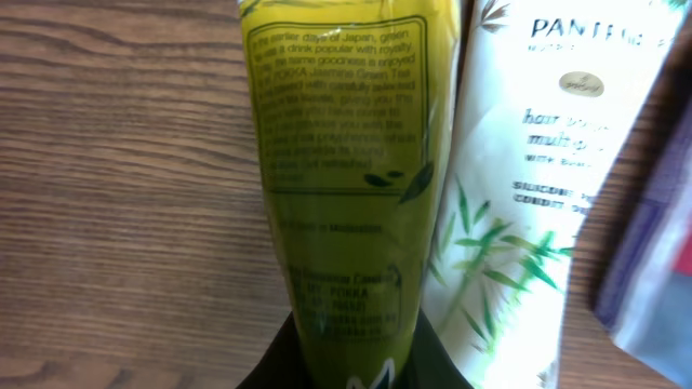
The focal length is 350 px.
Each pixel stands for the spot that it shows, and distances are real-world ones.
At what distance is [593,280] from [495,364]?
0.246 feet

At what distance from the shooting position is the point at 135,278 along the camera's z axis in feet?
0.527

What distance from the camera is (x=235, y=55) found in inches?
5.51

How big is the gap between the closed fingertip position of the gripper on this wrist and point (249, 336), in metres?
0.086

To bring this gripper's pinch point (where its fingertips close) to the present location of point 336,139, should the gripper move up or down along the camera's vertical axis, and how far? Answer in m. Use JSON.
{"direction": "up", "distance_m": 0.043}

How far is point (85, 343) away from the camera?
16.9 cm

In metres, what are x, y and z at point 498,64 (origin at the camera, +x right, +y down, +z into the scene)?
(0.046, -0.040, 0.106)

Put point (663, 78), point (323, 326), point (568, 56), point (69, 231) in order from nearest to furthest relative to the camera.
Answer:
point (323, 326), point (568, 56), point (663, 78), point (69, 231)

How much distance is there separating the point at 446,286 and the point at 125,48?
15.5 centimetres

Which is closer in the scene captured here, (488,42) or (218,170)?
(488,42)

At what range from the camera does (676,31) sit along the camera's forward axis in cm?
10.2

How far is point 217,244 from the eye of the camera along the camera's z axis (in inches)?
6.09

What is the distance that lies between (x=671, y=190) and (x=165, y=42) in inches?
7.63

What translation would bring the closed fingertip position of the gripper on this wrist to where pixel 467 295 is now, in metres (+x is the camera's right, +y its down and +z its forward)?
(0.038, -0.003, 0.014)

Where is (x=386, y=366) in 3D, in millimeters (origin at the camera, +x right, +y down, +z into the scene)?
(7, 30, 61)

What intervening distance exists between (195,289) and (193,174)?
0.053 meters

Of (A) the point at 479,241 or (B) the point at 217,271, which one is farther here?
(B) the point at 217,271

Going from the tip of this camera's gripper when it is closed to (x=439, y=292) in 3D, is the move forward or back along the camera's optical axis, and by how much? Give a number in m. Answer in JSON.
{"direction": "forward", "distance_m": 0.022}

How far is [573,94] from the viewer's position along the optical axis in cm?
9.8

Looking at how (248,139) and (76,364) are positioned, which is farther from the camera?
(76,364)

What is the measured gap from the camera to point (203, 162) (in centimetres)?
14.9

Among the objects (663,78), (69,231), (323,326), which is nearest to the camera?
(323,326)

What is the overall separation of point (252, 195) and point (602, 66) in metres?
0.129

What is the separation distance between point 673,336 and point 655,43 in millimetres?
87

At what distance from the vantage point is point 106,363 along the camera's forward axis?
0.170 meters

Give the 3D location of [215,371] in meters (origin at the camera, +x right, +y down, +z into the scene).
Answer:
(-0.063, 0.084, 0.166)

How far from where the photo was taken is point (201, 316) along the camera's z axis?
162 mm
